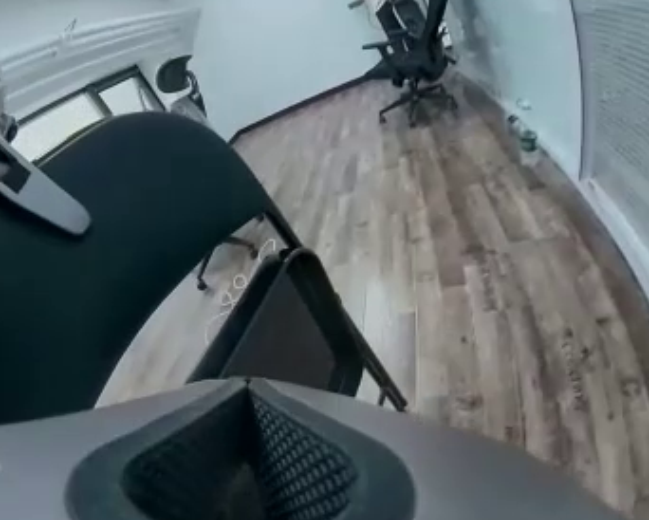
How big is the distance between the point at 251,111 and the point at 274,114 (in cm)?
38.7

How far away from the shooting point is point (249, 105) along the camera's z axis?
414.8 cm

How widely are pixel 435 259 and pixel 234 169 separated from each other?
3.641 ft

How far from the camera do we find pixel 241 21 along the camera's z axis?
321.9 centimetres

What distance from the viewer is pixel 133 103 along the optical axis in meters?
2.916

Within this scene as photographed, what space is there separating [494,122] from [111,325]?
7.628ft

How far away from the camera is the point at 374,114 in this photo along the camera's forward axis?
2.738 metres

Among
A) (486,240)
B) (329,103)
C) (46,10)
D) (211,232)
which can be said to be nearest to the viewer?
(211,232)

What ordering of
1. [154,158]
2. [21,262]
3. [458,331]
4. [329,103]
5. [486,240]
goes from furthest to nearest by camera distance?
[329,103], [486,240], [458,331], [154,158], [21,262]

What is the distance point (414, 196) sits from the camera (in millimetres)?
1605

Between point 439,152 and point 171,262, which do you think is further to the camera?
point 439,152

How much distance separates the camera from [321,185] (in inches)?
83.66

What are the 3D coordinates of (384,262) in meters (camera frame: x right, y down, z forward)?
(0.277, 0.014, 1.356)

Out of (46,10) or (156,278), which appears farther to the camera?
(46,10)

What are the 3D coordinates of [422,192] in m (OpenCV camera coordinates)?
(0.554, -0.367, 1.604)

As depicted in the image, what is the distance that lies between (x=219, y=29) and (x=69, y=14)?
7.150ft

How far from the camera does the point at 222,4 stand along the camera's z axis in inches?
119.61

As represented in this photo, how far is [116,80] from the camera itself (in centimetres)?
264.4

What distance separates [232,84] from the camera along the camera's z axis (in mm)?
3902

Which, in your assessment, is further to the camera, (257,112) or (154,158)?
(257,112)

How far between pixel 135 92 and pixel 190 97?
2.844 metres

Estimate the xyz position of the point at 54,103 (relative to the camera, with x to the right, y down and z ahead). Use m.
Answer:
(-2.767, -1.669, 1.914)

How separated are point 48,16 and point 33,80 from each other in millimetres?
819
